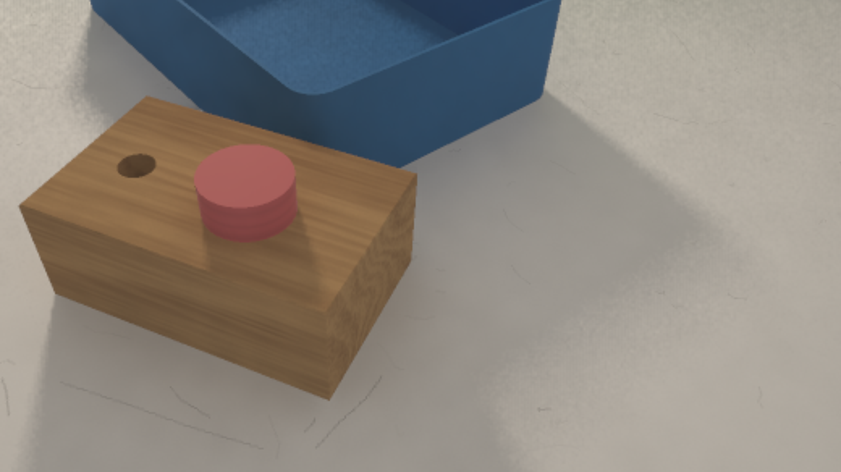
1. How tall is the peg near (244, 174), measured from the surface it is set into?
About 0.015 m.
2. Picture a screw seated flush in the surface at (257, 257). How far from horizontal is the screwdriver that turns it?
About 90 degrees.
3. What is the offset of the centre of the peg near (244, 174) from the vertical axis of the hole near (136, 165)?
About 0.048 m.
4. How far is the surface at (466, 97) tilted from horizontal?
About 90 degrees.
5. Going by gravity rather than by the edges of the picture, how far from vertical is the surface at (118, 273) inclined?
About 0 degrees.
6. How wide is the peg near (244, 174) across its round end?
About 0.032 m.
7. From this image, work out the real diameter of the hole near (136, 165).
About 0.014 m.
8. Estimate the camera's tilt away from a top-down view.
About 47 degrees.
